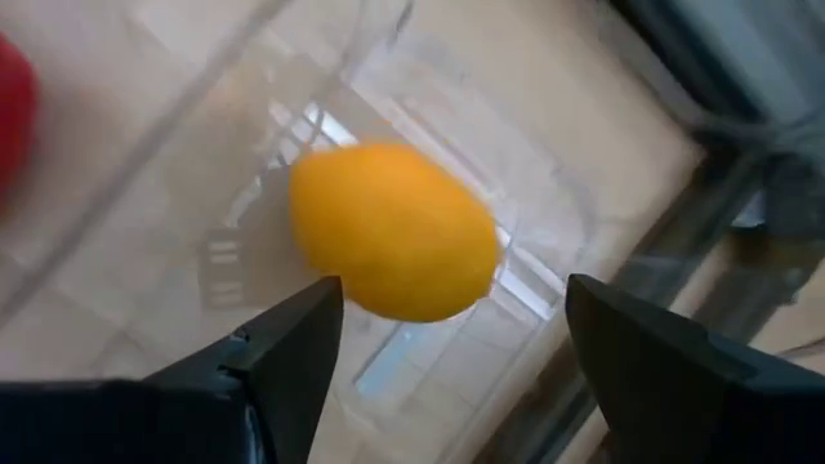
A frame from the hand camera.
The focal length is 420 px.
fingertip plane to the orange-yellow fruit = 0.8 inches
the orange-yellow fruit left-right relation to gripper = left
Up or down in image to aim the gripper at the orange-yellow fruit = up
